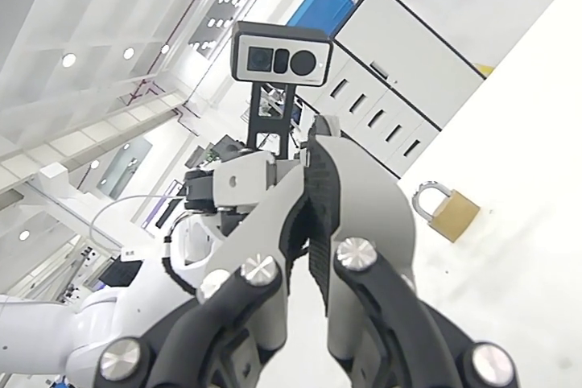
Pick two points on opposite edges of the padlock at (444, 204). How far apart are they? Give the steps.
Physical size ~ 3.9 cm
Endpoints: (429, 225), (454, 191)
Size in the image = sqrt((454 - 429)**2 + (225 - 191)**2) = 42 px
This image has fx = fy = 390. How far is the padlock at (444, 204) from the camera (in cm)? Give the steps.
Distance = focal length * physical size / size in the image = 390 * 3.9 / 42 = 36.2 cm
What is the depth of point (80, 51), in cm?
411.9
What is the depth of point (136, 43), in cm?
479.5
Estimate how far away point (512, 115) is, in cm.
40.6
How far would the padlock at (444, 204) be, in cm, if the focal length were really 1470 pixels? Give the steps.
Distance = focal length * physical size / size in the image = 1470 * 3.9 / 42 = 136.5 cm
